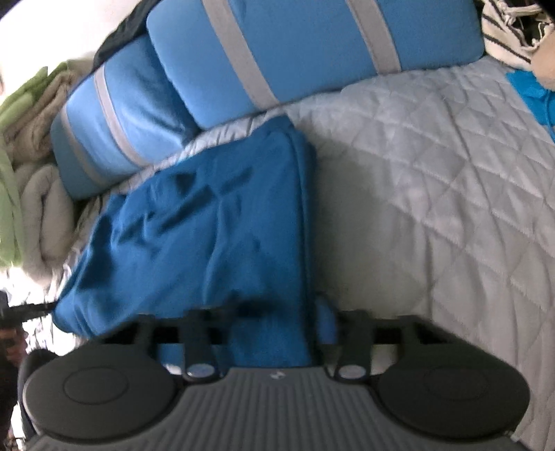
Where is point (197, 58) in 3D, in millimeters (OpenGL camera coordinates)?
(-140, 318, -374)

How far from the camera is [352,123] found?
11.39 inches

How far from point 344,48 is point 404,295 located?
34.8cm

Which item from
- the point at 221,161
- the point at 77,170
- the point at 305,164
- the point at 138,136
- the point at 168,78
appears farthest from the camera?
the point at 77,170

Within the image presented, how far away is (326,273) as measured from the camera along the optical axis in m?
0.207

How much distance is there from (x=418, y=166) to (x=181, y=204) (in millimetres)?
296

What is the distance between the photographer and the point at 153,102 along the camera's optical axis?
0.459 m

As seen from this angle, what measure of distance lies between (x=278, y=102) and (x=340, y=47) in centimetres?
14.8

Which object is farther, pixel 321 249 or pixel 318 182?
pixel 318 182

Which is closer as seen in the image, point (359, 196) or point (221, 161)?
point (359, 196)

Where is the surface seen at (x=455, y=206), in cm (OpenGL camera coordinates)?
(14.9, 2.3, -17.5)

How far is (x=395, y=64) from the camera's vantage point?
0.970 feet

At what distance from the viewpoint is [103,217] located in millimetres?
465

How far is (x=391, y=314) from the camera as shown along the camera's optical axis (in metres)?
0.161

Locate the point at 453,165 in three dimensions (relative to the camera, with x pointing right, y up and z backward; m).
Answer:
(0.167, 0.064, -0.193)

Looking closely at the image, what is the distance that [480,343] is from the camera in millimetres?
116

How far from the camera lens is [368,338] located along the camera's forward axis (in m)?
0.071

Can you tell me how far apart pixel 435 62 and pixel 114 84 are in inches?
25.64

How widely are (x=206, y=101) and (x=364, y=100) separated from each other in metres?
0.302

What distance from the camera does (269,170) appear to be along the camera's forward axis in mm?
282

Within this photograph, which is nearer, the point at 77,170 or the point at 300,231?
the point at 300,231

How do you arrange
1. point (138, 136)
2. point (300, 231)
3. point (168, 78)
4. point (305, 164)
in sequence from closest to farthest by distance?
1. point (300, 231)
2. point (305, 164)
3. point (168, 78)
4. point (138, 136)

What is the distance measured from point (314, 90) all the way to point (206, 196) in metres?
0.245
